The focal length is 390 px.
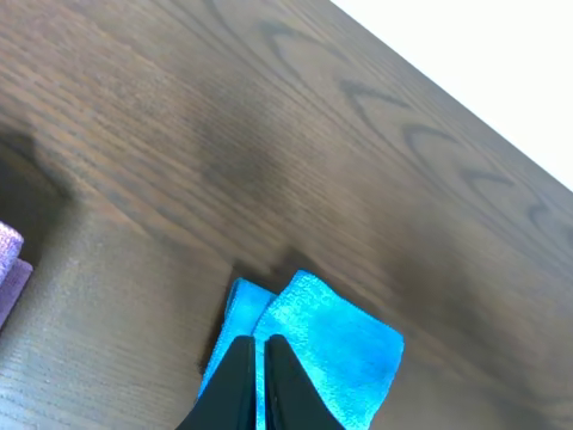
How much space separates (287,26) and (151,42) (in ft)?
0.507

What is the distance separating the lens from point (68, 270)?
0.259 metres

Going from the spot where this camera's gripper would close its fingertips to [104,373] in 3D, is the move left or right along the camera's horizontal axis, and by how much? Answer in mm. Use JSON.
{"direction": "left", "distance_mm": 117}

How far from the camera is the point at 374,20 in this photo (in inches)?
18.85

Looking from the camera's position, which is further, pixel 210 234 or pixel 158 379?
pixel 210 234

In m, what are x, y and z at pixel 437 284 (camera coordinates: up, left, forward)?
(-0.077, -0.165, 0.441)

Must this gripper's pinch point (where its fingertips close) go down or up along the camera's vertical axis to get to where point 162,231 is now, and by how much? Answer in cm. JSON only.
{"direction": "up", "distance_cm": 2.1}

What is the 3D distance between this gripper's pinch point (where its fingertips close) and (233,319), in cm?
19.3

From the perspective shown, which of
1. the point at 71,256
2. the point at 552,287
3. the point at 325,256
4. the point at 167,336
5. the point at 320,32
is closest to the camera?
the point at 71,256

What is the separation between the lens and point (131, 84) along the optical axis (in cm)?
31.3

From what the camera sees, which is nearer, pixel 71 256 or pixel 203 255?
pixel 71 256

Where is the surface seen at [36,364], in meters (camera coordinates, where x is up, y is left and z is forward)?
(-0.098, 0.163, 0.238)

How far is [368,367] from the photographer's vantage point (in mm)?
307

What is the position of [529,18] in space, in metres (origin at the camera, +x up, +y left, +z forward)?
(0.217, -0.267, 0.448)

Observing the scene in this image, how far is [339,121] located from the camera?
16.60 inches

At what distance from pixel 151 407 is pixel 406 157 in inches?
14.46

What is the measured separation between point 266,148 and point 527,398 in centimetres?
42.1

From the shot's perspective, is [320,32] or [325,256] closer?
[325,256]

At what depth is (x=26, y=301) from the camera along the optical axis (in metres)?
0.242

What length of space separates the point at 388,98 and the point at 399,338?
28.1cm

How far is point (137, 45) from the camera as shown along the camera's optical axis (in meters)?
0.324

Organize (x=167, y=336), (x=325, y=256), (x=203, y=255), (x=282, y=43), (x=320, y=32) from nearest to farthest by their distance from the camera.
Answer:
(x=167, y=336)
(x=203, y=255)
(x=325, y=256)
(x=282, y=43)
(x=320, y=32)

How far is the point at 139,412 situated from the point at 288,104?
0.300 meters

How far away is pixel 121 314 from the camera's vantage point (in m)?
0.271

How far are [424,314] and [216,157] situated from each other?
27.1 cm

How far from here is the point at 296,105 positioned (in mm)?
397

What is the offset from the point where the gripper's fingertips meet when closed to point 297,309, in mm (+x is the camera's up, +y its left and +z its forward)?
(-38, -17, 202)
